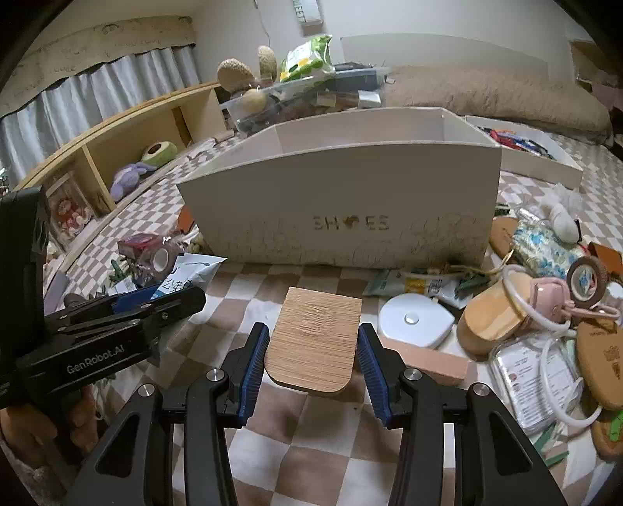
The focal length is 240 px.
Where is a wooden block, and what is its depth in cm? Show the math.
Location: (310, 355)
Endpoints: (272, 334), (355, 349)
Span in pixels = √((355 − 272)² + (349 − 334)²) = 84 px
Actual span ≈ 4.1 cm
Distance = focal length × actual span ÷ span in pixels = 240 × 4.1 ÷ 84 = 11.7 cm
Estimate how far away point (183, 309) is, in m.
0.14
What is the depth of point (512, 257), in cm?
17.5
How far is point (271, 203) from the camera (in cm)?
20.4
